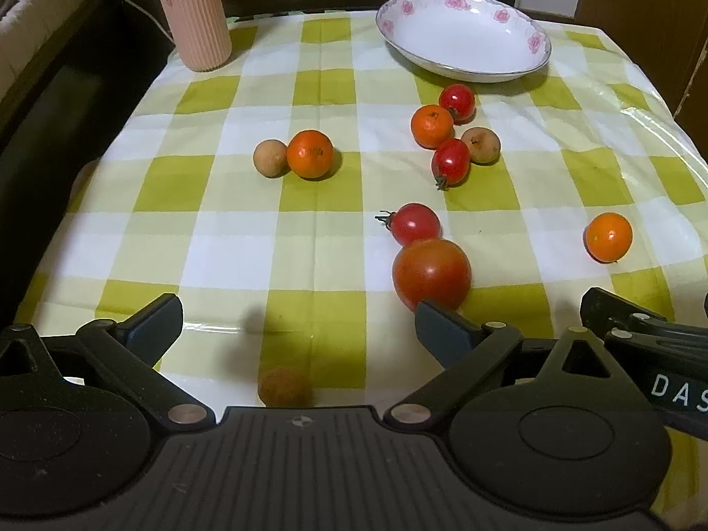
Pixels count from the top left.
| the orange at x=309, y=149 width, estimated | 0.032 metres |
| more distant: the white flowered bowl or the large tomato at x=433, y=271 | the white flowered bowl |
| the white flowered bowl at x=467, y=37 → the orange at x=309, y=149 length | 0.257 metres |
